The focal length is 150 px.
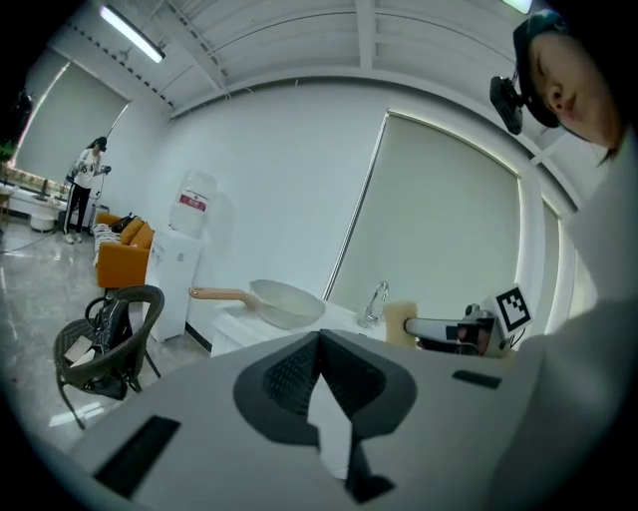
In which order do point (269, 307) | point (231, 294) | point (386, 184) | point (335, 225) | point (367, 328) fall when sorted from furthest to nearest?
point (386, 184), point (335, 225), point (367, 328), point (269, 307), point (231, 294)

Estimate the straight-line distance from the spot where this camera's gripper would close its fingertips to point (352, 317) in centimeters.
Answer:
74.2

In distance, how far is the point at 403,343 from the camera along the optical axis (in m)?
0.192

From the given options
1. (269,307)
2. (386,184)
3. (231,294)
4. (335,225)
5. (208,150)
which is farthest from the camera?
(208,150)

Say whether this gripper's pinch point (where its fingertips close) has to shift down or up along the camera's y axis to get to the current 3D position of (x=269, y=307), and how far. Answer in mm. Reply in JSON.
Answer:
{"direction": "down", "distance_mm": 100}

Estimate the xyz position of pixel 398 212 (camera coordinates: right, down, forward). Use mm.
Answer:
(541, -298, 934)

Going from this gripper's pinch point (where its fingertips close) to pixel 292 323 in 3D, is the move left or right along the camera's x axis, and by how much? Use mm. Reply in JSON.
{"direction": "left", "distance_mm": 92}

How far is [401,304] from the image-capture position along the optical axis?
0.222 metres

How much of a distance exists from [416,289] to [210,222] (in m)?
1.583

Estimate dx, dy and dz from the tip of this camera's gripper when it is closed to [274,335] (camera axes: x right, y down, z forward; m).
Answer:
(-0.140, 0.188, 0.305)

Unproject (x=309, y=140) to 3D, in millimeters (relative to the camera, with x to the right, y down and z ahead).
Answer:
(-68, -881, 983)

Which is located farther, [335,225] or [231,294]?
[335,225]

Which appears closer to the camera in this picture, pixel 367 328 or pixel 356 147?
pixel 367 328

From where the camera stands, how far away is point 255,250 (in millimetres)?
936

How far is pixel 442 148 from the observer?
91.3 centimetres

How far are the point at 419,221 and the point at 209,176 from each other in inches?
59.82

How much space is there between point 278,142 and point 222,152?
0.631 metres

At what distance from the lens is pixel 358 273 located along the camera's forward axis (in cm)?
93.7

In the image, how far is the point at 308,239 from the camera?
87.9 centimetres

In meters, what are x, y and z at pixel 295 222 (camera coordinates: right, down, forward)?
(-0.141, -0.208, 0.908)

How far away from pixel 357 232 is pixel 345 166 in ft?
1.469

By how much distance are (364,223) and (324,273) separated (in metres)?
0.439

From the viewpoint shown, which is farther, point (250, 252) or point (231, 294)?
point (250, 252)

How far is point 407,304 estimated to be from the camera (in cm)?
21.6

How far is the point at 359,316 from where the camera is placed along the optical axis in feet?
2.564

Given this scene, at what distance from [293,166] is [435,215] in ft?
3.462

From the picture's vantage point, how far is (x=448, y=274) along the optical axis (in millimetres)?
826
